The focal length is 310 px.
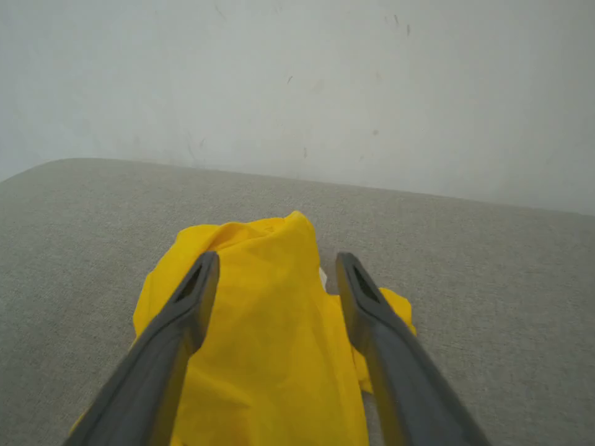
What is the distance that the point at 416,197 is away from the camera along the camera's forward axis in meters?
0.412

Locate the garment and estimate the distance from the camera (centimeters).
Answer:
[269,346], 18.2 centimeters

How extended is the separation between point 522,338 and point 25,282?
0.435 metres

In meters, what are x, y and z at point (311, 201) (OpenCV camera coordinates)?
(0.017, -0.029, 0.403)

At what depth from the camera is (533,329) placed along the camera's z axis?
0.793 feet

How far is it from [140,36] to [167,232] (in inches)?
17.59

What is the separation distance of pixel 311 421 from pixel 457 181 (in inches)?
19.64

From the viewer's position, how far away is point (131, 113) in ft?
2.142

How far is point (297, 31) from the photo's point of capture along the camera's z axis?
1.563ft

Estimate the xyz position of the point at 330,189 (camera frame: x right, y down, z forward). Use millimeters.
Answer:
(45, -47, 431)

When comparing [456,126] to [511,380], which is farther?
[456,126]

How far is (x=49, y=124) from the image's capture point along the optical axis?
742mm

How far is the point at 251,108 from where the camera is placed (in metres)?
0.570

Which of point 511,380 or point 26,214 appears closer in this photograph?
point 511,380

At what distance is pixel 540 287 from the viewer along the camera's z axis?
279 millimetres

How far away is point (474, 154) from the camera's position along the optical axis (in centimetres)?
51.1

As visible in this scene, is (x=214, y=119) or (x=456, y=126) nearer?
(x=456, y=126)

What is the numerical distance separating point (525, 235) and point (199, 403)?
36.5 centimetres
